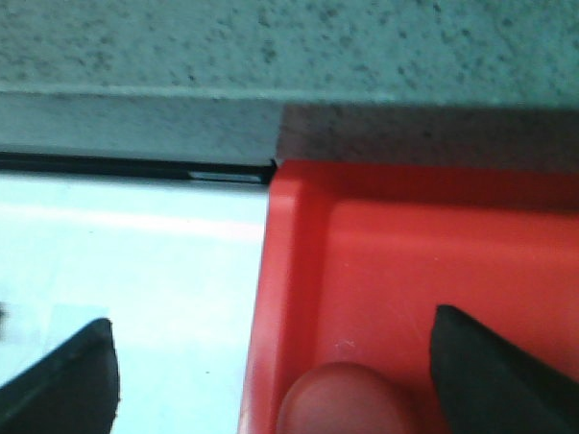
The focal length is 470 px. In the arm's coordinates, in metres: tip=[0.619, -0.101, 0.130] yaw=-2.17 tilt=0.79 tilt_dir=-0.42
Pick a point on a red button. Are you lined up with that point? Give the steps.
Red button: pixel (349, 415)
Going straight down, the gripper lands at: (296, 362)
Gap right in the picture ≈ 0.014 m
Gap up in the picture ≈ -0.015 m
Picture right, in the arm's axes = (cos(yaw), sin(yaw)) = (cos(-2.17), sin(-2.17)) = (-0.564, -0.826)
Picture up, in the arm's axes = (-sin(yaw), cos(yaw)) = (0.826, -0.564)
Move = gap right · picture right + gap up · picture up = 0.014 · (-0.564, -0.826) + (-0.015) · (0.826, -0.564) = (-0.020, -0.003) m
New position = tip + move = (0.619, -0.101) + (-0.020, -0.003) = (0.599, -0.104) m
Length of the move = √((-0.020)² + (-0.003)²) = 0.02022 m
Lined up (within 0.02 m)? 0.02022 ≥ 0.02, so no
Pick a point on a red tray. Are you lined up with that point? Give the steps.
Red tray: pixel (416, 240)
Going straight down, the gripper lands at: (296, 362)
Gap right in the picture ≈ 0.048 m
Gap up in the picture ≈ 0.061 m
Picture right, in the arm's axes = (cos(yaw), sin(yaw)) = (cos(-2.17), sin(-2.17)) = (-0.564, -0.826)
Picture up, in the arm's axes = (-sin(yaw), cos(yaw)) = (0.826, -0.564)
Move = gap right · picture right + gap up · picture up = 0.048 · (-0.564, -0.826) + 0.061 · (0.826, -0.564) = (0.023, -0.074) m
New position = tip + move = (0.619, -0.101) + (0.023, -0.074) = (0.642, -0.175) m
Length of the move = √(0.023² + (-0.074)²) = 0.077 m
Lined up (within 0.02 m)? 0.077 ≥ 0.02, so no
